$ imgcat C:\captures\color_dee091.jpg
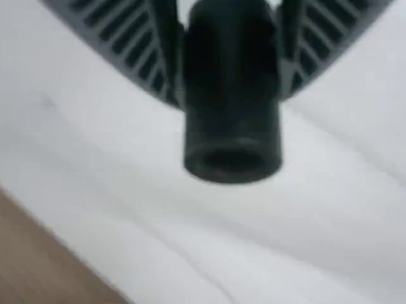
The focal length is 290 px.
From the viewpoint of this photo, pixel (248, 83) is 0.079 m away.
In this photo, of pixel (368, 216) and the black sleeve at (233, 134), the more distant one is pixel (368, 216).
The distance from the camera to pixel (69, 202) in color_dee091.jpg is 0.239 m.
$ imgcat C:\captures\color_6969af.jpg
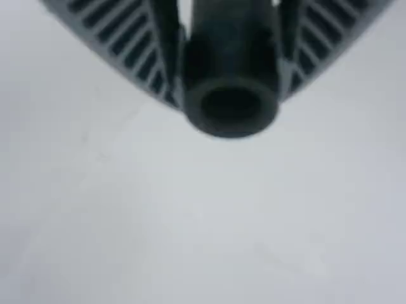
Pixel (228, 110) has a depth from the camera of 0.086 m.
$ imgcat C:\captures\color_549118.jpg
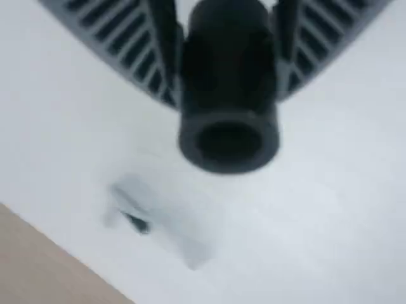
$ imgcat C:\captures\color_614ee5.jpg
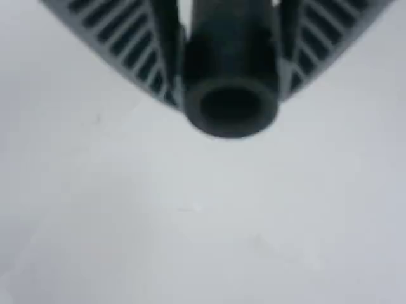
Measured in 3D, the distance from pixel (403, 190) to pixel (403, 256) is 0.068 m.
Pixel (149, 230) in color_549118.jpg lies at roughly 0.244 m from the camera.
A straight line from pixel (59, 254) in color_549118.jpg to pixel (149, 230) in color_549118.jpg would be 0.071 m long.
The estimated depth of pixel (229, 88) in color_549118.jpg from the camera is 0.054 m.
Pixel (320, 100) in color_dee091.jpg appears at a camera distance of 0.234 m.
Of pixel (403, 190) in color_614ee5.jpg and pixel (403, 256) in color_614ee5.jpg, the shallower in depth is pixel (403, 190) in color_614ee5.jpg.
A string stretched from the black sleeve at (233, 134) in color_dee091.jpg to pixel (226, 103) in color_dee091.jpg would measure 0.009 m.
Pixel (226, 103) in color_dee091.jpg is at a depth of 0.077 m.
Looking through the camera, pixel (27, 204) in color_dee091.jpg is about 0.237 m away.
